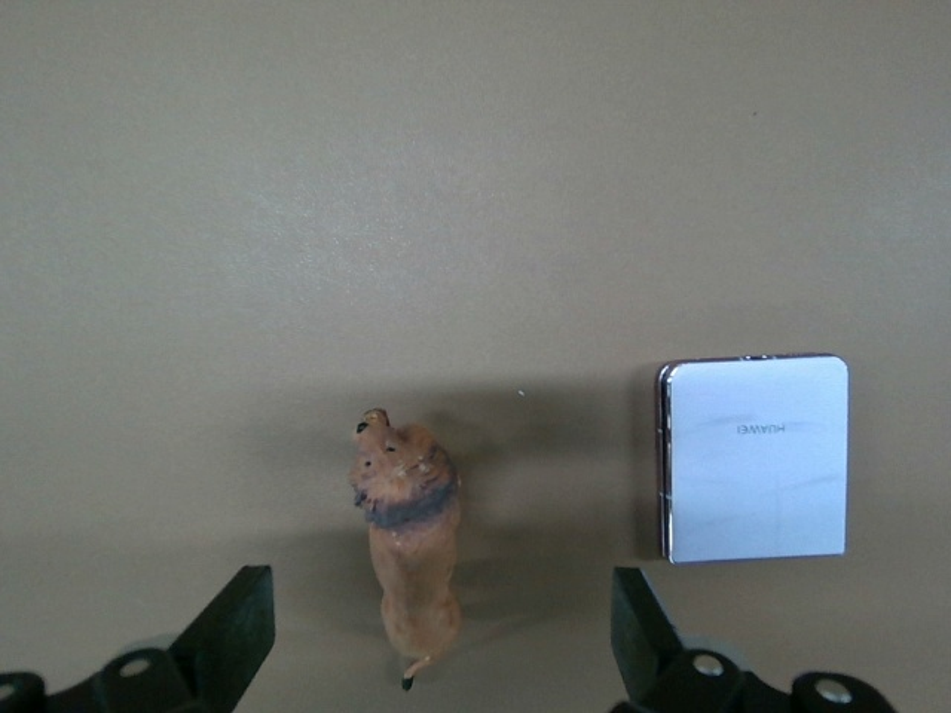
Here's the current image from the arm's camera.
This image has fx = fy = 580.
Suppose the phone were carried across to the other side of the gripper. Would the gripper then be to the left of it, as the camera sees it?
no
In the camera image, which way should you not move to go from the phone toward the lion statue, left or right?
right
